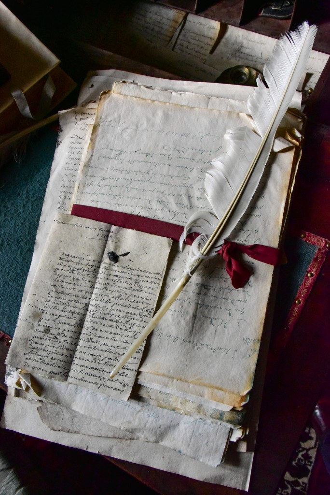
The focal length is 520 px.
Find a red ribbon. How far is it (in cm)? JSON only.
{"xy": [251, 252], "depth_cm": 39.2}
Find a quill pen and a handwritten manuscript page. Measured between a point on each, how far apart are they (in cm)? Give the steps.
Quill pen: pixel (241, 160), depth ~ 40.8 cm
Handwritten manuscript page: pixel (174, 202), depth ~ 41.5 cm
Gap in the image plane ~ 6.1 cm
Depth gap = 41.5 - 40.8 = 0.7 cm
Distance = sqrt(gap in the image plane**2 + depth gap**2) = sqrt(6.1**2 + 0.7**2) = 6.1 cm
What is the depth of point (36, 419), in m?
0.414
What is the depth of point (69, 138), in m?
0.456
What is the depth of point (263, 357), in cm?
39.6
